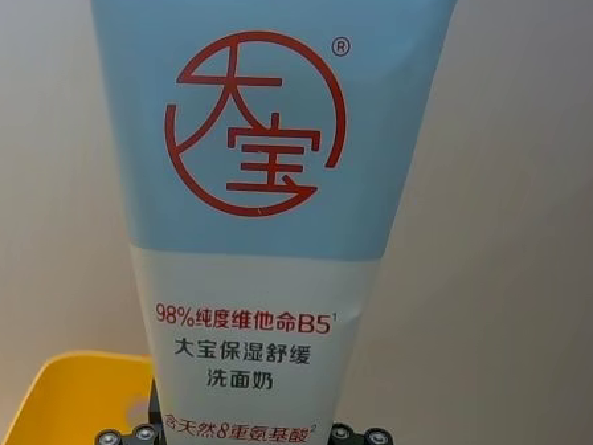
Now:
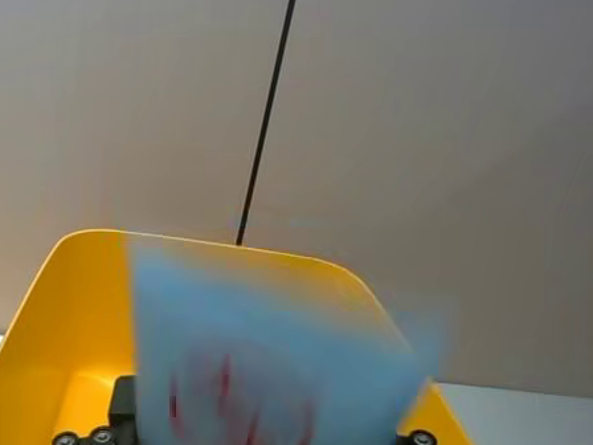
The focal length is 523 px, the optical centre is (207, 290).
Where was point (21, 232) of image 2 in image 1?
[9, 353]
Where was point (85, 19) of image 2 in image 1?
[75, 173]
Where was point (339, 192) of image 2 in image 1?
hidden
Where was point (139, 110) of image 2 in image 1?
[120, 246]
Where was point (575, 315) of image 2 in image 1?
[526, 423]
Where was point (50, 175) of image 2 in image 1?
[38, 302]
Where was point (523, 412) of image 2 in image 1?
out of view
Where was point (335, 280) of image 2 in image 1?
hidden
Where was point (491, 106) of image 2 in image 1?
[428, 241]
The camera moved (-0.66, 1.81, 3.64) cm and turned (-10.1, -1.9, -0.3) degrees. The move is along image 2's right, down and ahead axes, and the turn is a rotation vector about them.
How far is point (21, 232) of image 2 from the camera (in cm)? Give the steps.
Same point in image 1: (9, 353)
Lens distortion: small
With the camera's turn undone = (9, 353) rotated by (10.1, 1.9, 0.3) degrees = (30, 259)
Parallax in y = 259 - 232 = 27 px
Pixels from centre = 259 - 290 = -31 px
Depth = (focal length * move down - pixels from centre * move ahead) / parallax = (523 * 1.81 - (-31) * 3.64) / 27 = (946.63 - (-112.84)) / 27 = 1059.47 / 27 = 39.2 cm
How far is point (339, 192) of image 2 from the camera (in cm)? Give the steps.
Same point in image 1: hidden, so can't triangulate
Estimated depth ≈ 37.9 cm
